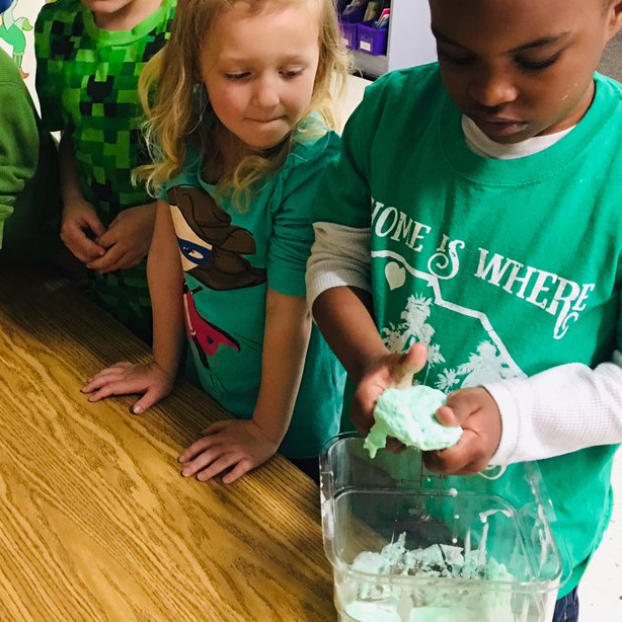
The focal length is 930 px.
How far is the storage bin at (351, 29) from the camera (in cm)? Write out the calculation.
Edges: (357, 8), (352, 50)
Real span ≈ 23.1 cm
Span in pixels = √((357 − 352)² + (50 − 8)²) = 42 px
Distance from the camera = focal length × real span ÷ span in pixels = 930 × 23.1 ÷ 42 = 511.5 cm
